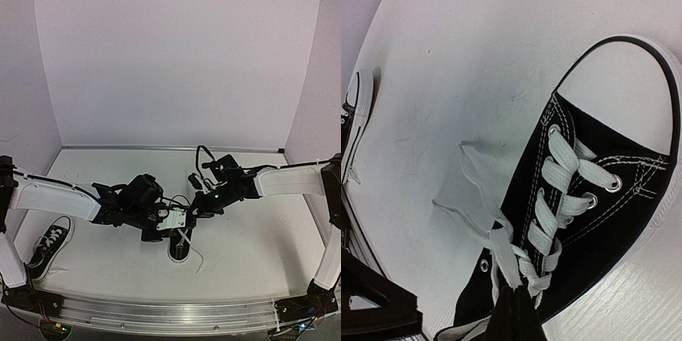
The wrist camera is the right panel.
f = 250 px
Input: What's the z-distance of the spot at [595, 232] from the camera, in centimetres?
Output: Around 12.1 centimetres.
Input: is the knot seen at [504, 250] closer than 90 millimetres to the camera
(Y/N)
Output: N
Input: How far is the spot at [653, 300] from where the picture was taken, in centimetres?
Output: Looks like 12.1 centimetres.
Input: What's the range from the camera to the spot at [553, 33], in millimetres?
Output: Close to 168 millimetres.
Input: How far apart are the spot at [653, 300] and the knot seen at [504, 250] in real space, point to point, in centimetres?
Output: Just about 10.2 centimetres.
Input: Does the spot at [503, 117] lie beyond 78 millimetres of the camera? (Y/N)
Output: Y
